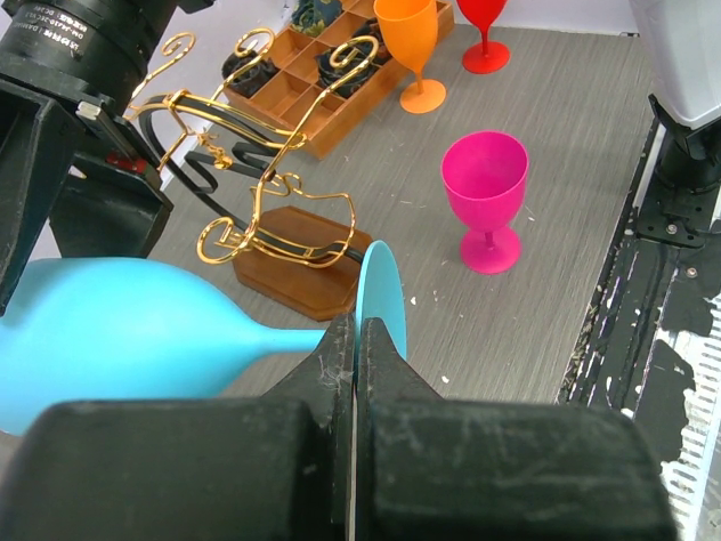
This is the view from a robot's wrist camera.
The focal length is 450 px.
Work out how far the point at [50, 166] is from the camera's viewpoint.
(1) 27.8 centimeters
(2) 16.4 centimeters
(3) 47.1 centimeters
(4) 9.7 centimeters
2
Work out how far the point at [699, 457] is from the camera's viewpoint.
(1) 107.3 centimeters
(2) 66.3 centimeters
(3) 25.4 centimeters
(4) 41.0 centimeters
4
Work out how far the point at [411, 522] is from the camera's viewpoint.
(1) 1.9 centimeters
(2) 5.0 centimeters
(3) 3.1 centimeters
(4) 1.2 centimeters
3
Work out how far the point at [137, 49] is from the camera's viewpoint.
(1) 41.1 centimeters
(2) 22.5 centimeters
2
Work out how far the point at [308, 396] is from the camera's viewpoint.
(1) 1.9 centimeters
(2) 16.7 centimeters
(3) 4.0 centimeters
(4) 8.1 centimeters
4
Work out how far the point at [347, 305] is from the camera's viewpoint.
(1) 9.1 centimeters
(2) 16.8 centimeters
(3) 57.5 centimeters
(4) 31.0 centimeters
3
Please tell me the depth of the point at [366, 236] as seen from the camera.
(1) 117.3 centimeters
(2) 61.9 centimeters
2
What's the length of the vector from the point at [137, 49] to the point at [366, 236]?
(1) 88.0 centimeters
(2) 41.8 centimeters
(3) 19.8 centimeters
2
